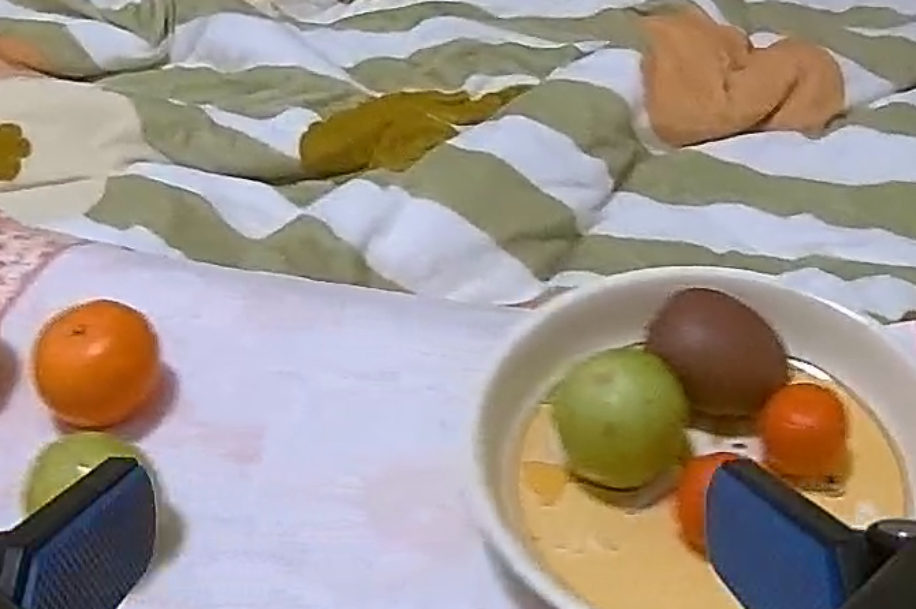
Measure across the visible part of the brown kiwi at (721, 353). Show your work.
Physical size ≈ 6.1 cm
Endpoints: (676, 291), (761, 409)
Apparent size = √((761 - 676)² + (409 - 291)²) = 145 px
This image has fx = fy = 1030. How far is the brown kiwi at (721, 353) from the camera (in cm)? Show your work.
Distance from the camera = focal length · physical size / apparent size = 1030 · 6.1 / 145 = 43.3 cm
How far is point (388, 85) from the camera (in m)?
1.020
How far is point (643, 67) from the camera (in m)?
0.941
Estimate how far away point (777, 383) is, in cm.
39.7
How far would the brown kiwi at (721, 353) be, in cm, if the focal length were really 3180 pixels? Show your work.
Distance from the camera = focal length · physical size / apparent size = 3180 · 6.1 / 145 = 133.8 cm
